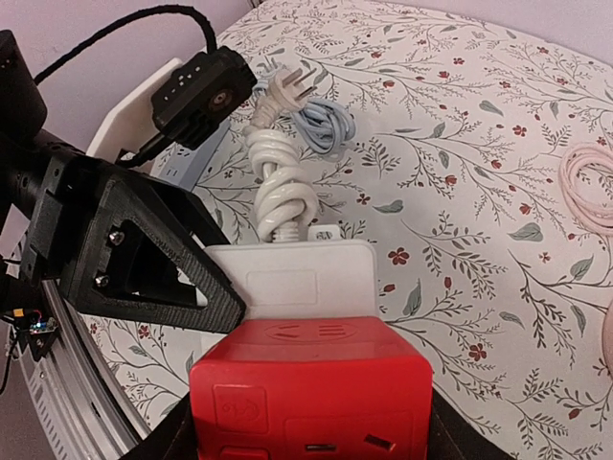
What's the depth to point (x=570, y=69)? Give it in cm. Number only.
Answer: 31.0
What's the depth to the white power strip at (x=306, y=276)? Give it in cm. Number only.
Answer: 13.3
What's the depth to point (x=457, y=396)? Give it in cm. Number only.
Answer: 20.5
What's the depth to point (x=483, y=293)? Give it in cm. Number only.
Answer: 23.5
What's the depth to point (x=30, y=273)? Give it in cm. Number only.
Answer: 10.9
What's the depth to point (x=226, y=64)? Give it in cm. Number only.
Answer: 13.7
